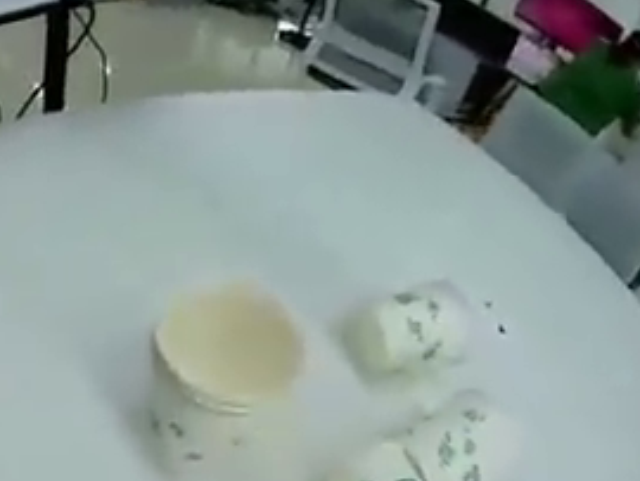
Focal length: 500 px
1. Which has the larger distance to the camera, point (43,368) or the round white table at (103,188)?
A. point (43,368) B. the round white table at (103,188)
B.
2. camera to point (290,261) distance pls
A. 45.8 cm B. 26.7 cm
A.
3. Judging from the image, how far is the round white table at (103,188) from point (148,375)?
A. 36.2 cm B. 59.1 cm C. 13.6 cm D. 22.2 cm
D.
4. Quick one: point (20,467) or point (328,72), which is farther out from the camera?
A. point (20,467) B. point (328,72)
B.
